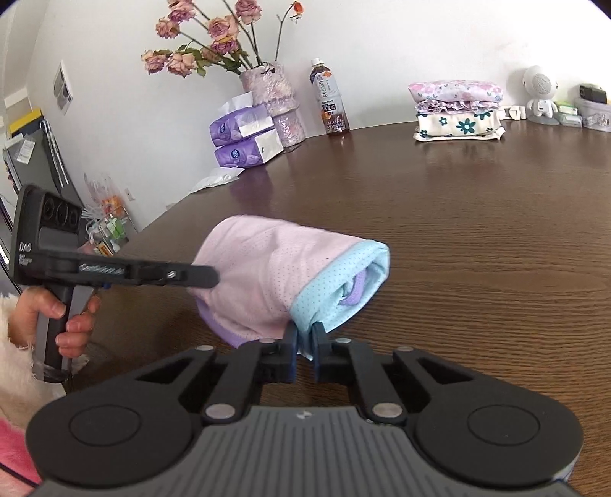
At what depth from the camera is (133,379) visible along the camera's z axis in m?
0.061

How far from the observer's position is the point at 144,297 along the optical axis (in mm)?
304

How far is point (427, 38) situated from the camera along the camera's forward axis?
0.479 metres

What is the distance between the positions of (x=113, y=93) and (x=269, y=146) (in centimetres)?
114.7

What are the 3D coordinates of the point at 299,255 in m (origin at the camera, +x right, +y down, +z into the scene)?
(-0.004, -0.002, 0.163)

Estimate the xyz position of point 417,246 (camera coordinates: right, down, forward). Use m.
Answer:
(0.093, -0.009, 0.225)

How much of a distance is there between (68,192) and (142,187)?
1.394 metres

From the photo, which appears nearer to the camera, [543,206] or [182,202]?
[543,206]

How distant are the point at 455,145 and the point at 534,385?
0.414m

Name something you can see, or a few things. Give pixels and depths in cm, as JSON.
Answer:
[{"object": "pink garment", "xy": [264, 278], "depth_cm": 16.4}]

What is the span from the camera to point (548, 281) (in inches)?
5.67

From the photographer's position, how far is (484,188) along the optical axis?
0.266 meters

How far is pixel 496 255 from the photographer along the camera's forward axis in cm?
18.4

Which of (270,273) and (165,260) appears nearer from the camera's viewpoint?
(270,273)

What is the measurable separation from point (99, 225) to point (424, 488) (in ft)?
6.750

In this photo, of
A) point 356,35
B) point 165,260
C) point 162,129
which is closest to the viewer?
point 165,260

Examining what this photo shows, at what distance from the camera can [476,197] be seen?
257 millimetres

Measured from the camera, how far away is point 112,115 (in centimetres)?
114.6
